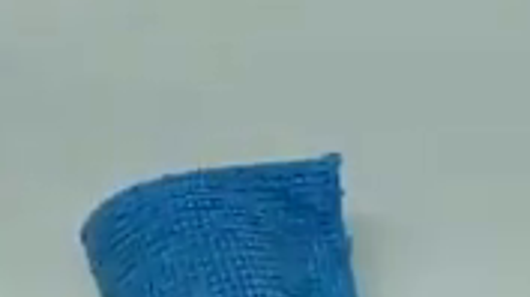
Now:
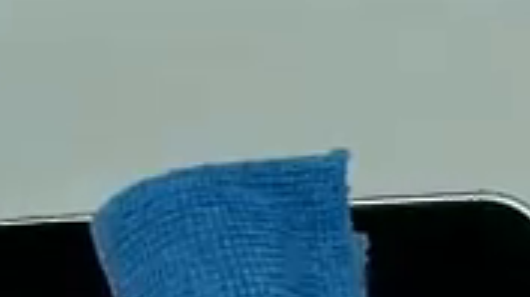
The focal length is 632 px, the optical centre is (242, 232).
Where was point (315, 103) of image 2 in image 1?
hidden
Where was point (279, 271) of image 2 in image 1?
moved
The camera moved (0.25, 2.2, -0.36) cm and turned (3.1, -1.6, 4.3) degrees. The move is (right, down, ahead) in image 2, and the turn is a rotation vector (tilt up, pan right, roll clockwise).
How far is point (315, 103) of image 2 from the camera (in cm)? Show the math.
Same point in image 1: hidden, so can't triangulate
Depth by eye: about 17.5 cm
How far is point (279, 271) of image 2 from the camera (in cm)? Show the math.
Same point in image 1: it moved, so can't triangulate
Depth by eye: about 11.3 cm
